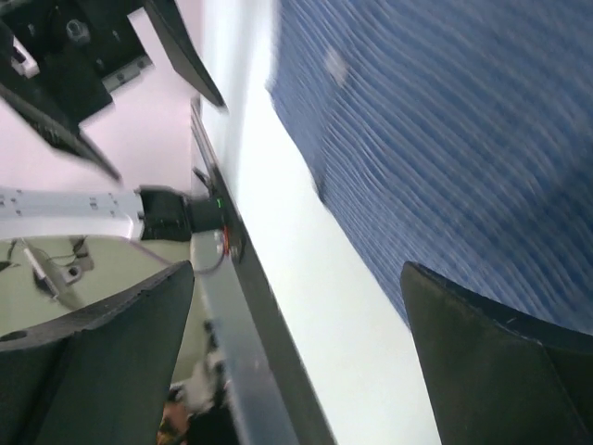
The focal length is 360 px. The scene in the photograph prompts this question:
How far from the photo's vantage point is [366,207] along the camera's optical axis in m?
0.242

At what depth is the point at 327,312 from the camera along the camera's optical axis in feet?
1.215

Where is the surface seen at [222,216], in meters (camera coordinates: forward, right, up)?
(0.640, -0.134, 0.013)

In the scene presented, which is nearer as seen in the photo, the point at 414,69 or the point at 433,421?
the point at 414,69

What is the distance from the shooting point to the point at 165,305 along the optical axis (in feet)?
0.387

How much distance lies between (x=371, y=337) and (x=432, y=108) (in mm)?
196

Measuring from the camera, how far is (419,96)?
0.191m

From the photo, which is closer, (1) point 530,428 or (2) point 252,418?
(1) point 530,428

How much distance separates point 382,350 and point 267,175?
269mm

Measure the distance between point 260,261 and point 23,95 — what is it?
0.370 metres

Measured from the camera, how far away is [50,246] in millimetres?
918

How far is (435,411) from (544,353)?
0.064m

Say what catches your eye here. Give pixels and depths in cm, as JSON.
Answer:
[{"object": "shirt", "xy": [455, 139], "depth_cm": 17.5}]

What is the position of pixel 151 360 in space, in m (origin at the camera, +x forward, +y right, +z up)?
(0.108, -0.044, -0.041)

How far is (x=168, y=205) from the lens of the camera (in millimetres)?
584

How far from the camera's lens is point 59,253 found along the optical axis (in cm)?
94.1

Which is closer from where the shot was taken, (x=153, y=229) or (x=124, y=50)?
(x=124, y=50)

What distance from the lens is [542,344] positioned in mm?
64
